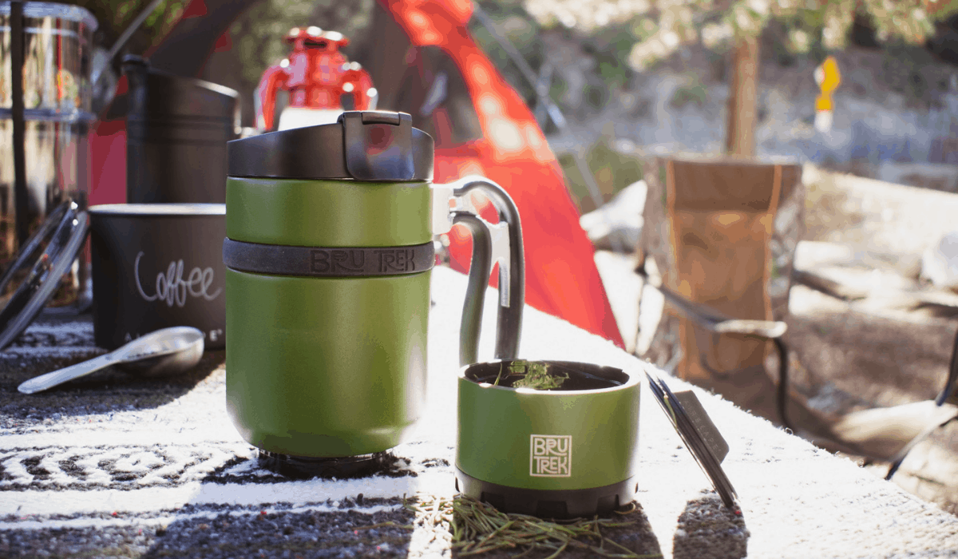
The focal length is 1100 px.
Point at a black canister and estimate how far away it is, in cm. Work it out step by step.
Location: (158, 271)
Opposite edges: (93, 329), (225, 208)
Size in pixels = sqrt((225 - 93)^2 + (329 - 208)^2) = 179 px
True size: about 12.4 cm
Depth = focal length * true size / size in pixels = 1100 * 12.4 / 179 = 76.2 cm
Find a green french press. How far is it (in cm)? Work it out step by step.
Location: (346, 287)
Opposite edges: (303, 468), (387, 111)
Size in pixels = sqrt((387 - 303)^2 + (468 - 111)^2) = 367 px
True size: about 18.4 cm
Depth = focal length * true size / size in pixels = 1100 * 18.4 / 367 = 55.1 cm
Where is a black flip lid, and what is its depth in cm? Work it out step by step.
Location: (339, 151)
Opposite edges: (230, 156), (431, 144)
Size in pixels = sqrt((431 - 230)^2 + (156 - 144)^2) = 201 px
True size: about 10.0 cm
Depth = focal length * true size / size in pixels = 1100 * 10.0 / 201 = 54.7 cm
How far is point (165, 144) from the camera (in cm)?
90.5
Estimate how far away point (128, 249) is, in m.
0.753
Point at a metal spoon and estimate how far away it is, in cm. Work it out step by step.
Location: (134, 357)
Opposite edges: (17, 387), (201, 342)
Size in pixels = sqrt((201 - 17)^2 + (387 - 342)^2) = 189 px
True size: about 12.5 cm
Depth = focal length * true size / size in pixels = 1100 * 12.5 / 189 = 72.8 cm
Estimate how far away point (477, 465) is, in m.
0.540
